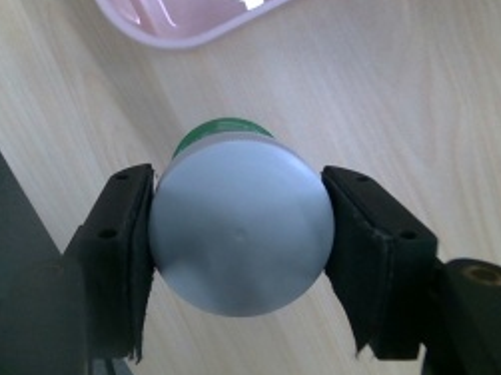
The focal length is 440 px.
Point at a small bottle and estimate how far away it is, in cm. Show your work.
Location: (242, 218)
Edge pixels: (164, 174), (317, 276)
Apparent size = sqrt((317 - 164)^2 + (276 - 174)^2) = 184 px
Real size ≈ 3.8 cm
Distance from the camera = focal length * real size / apparent size = 440 * 3.8 / 184 = 9.1 cm
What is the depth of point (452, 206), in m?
0.281
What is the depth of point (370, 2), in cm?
25.3
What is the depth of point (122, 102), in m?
0.264
